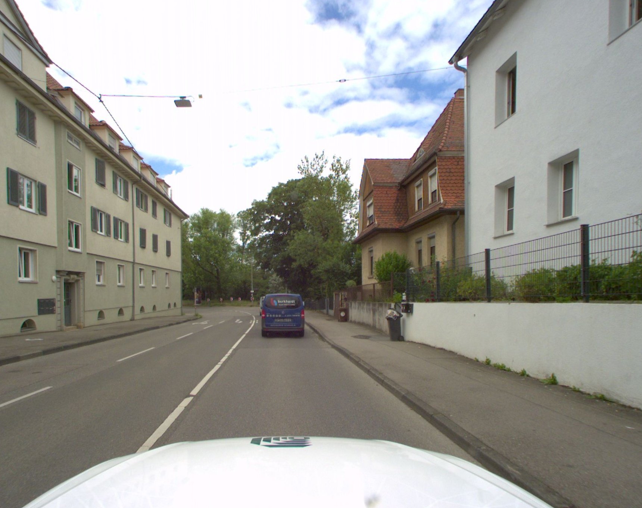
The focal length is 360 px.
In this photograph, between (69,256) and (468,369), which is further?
(69,256)

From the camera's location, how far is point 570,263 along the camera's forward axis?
7678 mm

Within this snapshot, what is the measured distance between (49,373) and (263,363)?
472cm

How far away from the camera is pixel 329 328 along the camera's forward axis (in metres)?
17.0

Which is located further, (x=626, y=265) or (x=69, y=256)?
(x=69, y=256)

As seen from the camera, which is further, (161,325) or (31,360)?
(161,325)

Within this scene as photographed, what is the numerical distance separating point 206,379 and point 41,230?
535 inches

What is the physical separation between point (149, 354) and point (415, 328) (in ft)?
27.3

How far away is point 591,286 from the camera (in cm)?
674

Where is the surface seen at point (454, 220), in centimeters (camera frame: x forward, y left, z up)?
(1635, -546, 128)

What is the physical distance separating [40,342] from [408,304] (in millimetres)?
12794

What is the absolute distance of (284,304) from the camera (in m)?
14.5

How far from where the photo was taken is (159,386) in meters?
6.04

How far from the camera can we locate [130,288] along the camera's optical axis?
2436 cm

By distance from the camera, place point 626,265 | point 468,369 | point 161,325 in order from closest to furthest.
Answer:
point 626,265
point 468,369
point 161,325

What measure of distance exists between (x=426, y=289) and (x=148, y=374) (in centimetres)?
865

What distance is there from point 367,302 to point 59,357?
43.4 feet

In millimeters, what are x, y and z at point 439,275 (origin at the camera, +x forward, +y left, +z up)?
(11141, -3377, -674)

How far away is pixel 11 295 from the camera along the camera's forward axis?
12.8 m

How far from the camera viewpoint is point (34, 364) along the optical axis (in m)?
8.18

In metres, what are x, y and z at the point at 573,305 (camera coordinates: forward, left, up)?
(5.96, -3.77, -0.81)

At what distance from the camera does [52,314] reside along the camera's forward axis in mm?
15382

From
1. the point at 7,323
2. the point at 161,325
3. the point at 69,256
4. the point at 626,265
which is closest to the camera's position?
the point at 626,265
